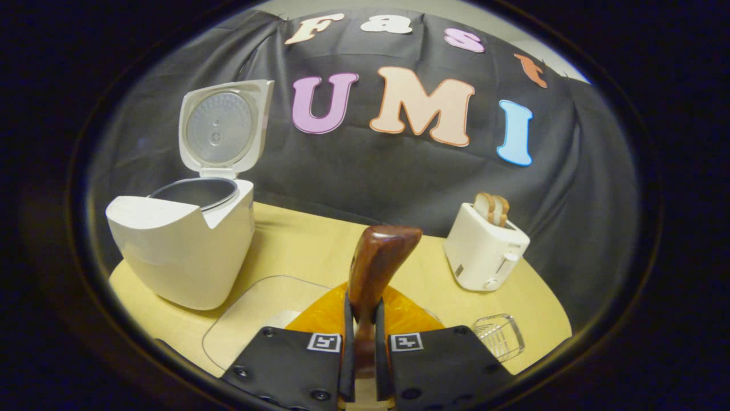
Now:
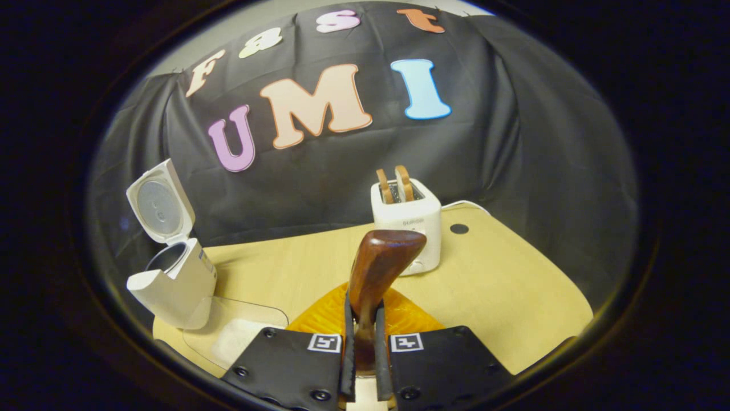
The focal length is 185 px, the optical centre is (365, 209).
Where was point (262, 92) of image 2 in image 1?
[380, 70]
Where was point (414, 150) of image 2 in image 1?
[492, 185]
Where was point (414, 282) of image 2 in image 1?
[477, 298]
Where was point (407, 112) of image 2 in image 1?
[498, 149]
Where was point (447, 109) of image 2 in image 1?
[529, 160]
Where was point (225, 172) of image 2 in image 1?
[293, 128]
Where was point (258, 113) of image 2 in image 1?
[363, 88]
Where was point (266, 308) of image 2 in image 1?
hidden
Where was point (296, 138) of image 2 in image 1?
[396, 128]
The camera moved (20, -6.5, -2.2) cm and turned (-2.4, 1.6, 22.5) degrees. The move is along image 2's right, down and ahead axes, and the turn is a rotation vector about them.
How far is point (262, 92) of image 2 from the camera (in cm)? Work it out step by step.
In image 1: (380, 70)
Lens distortion: too large to triangulate
Depth by eye: about 49.0 cm
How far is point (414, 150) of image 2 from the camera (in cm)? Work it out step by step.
In image 1: (492, 185)
Lens distortion: too large to triangulate
Depth by eye: about 59.4 cm
